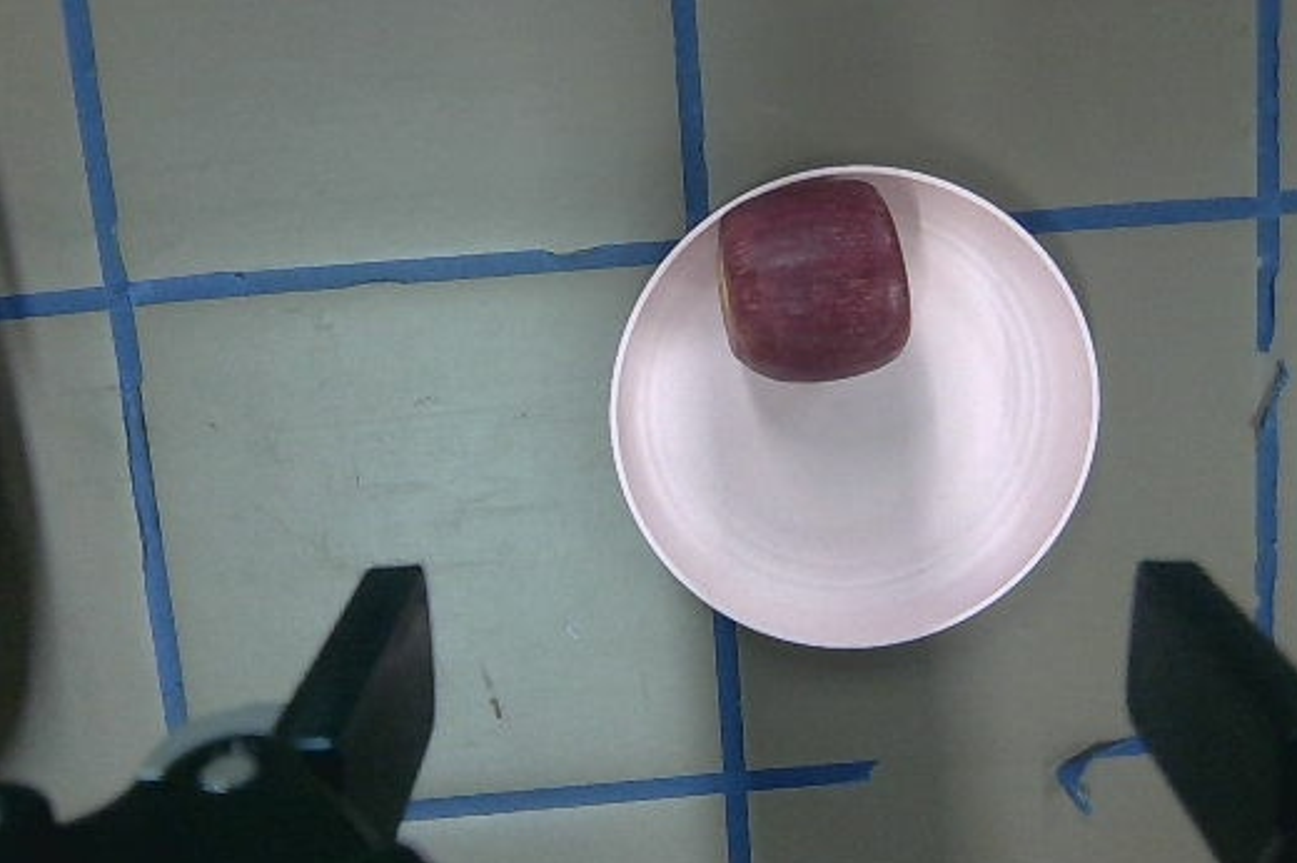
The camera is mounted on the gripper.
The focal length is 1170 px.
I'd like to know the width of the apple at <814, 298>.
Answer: about 6.4 centimeters
